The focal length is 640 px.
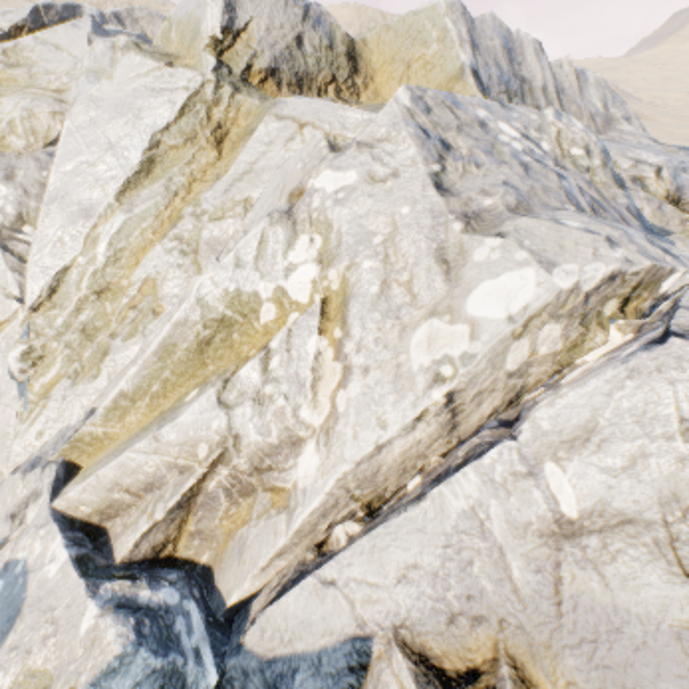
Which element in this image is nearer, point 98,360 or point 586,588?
point 586,588

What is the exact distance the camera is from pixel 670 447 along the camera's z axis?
5.76 meters

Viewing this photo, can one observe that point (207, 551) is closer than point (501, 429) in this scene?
No

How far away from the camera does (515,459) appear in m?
6.25

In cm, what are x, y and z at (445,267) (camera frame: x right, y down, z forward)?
(111, -92, 758)

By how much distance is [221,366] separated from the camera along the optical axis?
29.6 feet

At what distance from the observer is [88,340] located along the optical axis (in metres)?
14.5

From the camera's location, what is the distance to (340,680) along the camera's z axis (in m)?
6.29

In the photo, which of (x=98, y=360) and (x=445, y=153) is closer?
(x=445, y=153)

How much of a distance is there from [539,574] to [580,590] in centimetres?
32

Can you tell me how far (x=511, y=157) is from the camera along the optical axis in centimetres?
993

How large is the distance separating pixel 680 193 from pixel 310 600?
45.7 ft

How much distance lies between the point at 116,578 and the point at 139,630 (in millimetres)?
1333

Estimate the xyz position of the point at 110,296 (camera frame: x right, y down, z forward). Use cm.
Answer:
(-569, -116, 1466)

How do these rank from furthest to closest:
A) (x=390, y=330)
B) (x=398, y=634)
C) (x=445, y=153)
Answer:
(x=445, y=153)
(x=390, y=330)
(x=398, y=634)

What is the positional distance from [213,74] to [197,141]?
176 cm

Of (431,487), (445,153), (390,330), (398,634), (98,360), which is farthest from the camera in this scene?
(98,360)

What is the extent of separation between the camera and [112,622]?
20.8 feet

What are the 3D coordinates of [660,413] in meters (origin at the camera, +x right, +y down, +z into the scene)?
(2.52, 0.52, 5.88)

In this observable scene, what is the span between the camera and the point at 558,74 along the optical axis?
2329 centimetres

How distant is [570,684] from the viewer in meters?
5.53

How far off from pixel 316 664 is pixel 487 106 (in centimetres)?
1000

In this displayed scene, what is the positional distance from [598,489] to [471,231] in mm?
3319
